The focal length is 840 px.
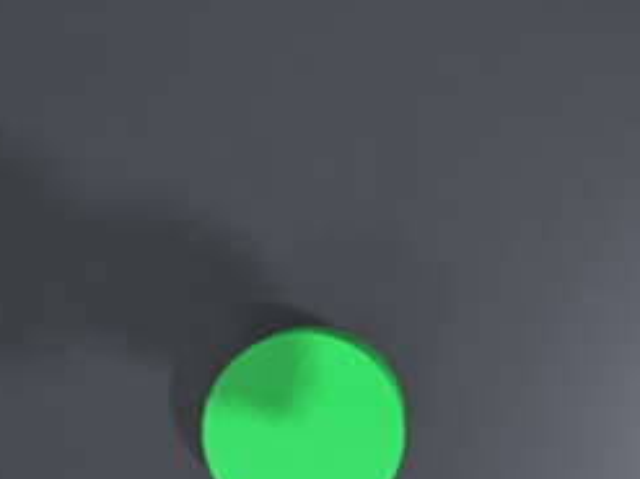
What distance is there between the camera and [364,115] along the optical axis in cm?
19.8

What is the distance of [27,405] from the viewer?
20.5cm

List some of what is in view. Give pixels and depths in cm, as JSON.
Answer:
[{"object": "cap", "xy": [304, 428], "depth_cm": 18.0}]

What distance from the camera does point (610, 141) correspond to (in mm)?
191

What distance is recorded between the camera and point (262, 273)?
19.9 centimetres

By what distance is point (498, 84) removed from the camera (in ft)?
0.637

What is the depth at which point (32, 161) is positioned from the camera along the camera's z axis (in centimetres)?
20.6

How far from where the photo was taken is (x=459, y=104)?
0.640 feet
